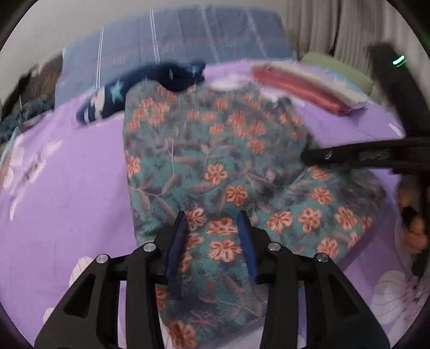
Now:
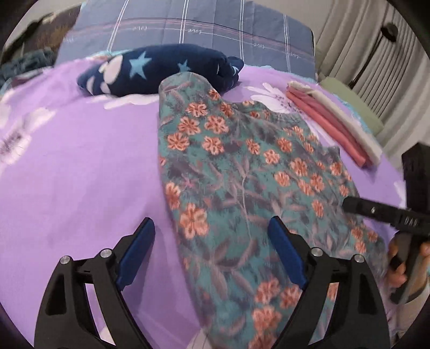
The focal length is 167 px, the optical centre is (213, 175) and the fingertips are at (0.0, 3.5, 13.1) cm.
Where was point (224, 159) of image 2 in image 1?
[164, 126]
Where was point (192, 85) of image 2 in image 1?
[144, 88]
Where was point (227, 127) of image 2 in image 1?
[169, 106]
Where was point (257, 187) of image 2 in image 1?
[187, 136]
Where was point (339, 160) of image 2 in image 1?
[288, 109]
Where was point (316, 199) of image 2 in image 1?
[254, 140]
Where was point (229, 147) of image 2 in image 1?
[170, 118]
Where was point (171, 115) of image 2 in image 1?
[129, 112]
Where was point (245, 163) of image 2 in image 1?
[183, 125]
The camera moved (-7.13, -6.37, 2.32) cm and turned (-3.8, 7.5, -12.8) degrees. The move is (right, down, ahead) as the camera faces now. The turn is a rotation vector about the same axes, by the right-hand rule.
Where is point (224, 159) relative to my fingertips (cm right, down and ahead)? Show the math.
In image 1: (164, 126)
Lens distortion: small
With the camera's turn undone = (164, 126) rotated by (3.8, -7.5, 12.8) degrees = (152, 98)
Shift in x = 152 - 224 = -72 px
Pixels from centre = 152 - 213 = -61 px
Depth = (focal length * move right - pixels from centre * move ahead) / shift = (167 * (-7.13) - (-61) * 2.32) / (-72) = (-1190.71 - (-141.52)) / (-72) = -1049.19 / (-72) = 14.6 cm
Right of the camera = (x - centre x) * depth / focal length = (224 - 213) * 14.6 / 167 = 1.0 cm
Down from the camera = (y - centre y) * depth / focal length = (159 - 175) * 14.6 / 167 = -1.4 cm
Offset = (right, down, depth) - fingertips = (1.0, -1.4, 14.6) - (0.0, 3.5, 13.1) = (1.0, -4.9, 1.5) cm
Between the fingers? no
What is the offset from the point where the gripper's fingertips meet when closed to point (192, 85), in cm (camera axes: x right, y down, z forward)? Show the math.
In image 1: (144, 88)
Lens distortion: too large to triangulate
Depth by eye: about 15.5 cm
Right of the camera: about -2.1 cm
Down from the camera: about -9.4 cm
Offset = (right, down, depth) - fingertips = (-2.1, -9.4, 15.5) - (0.0, 3.5, 13.1) = (-2.1, -12.9, 2.4) cm
Between the fingers? no
